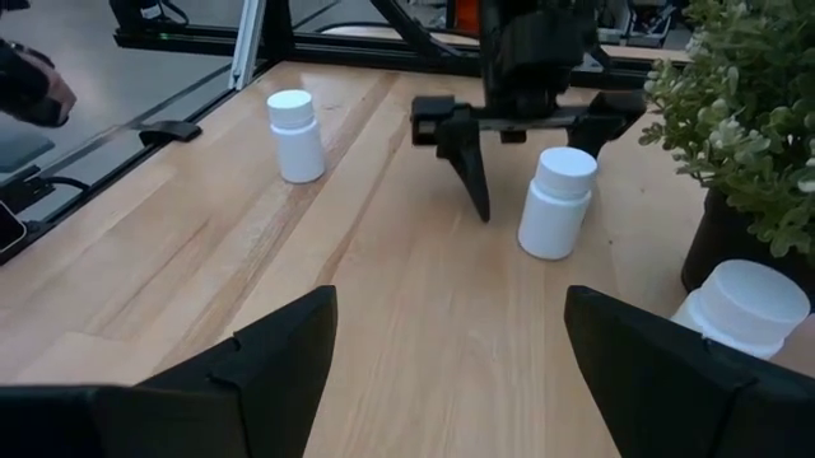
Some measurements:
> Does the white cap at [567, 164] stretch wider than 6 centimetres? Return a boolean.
false
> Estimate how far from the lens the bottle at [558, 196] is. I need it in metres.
The depth is 0.261 metres.
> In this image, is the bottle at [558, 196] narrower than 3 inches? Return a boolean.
true
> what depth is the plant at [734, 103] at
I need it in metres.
It's roughly 0.180 metres from the lens.
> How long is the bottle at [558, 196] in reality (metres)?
Best guess, 0.077 metres.
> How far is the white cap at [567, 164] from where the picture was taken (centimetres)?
25.8 centimetres.
